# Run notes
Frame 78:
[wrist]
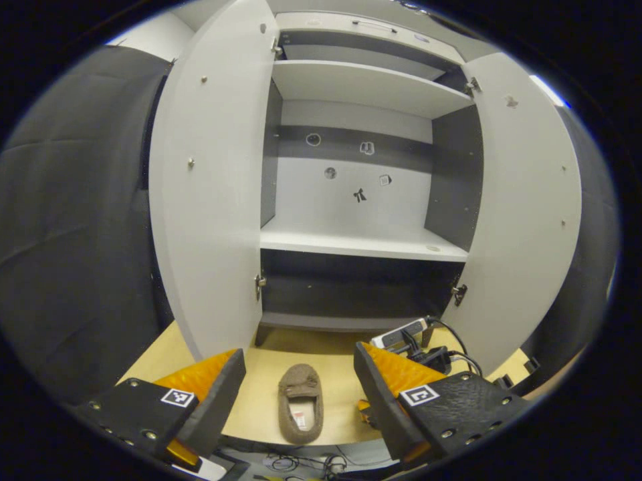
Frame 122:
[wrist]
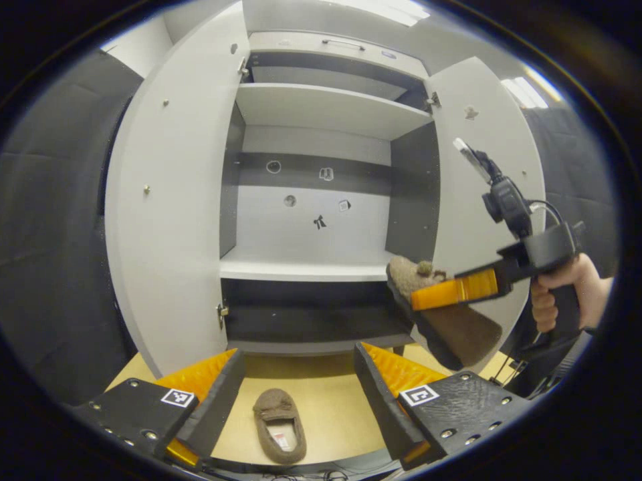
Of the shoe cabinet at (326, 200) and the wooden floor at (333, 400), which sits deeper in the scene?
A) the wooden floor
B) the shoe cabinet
B
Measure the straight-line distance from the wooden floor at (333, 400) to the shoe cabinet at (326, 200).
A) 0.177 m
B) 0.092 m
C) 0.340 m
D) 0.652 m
D
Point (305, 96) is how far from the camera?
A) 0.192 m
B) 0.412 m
B
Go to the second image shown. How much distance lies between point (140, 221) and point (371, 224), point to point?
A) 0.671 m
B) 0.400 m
A
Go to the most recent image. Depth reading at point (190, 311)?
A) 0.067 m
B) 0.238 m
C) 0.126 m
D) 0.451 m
B
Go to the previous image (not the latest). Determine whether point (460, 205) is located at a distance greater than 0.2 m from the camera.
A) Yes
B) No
A
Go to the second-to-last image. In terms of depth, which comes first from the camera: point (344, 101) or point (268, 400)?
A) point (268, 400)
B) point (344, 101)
A
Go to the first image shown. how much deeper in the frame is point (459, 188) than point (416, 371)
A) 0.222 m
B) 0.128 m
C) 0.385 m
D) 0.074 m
C
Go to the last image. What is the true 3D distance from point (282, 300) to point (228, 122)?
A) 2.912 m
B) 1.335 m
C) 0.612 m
C
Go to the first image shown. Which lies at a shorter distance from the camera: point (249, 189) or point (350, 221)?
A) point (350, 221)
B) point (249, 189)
B
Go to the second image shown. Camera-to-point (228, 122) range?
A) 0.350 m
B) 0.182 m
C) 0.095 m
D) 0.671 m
A
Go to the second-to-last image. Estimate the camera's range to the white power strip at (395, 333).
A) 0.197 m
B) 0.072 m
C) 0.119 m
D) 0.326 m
D
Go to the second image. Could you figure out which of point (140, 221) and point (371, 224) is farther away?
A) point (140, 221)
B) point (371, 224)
B
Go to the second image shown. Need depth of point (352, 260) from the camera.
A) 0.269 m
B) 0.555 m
B
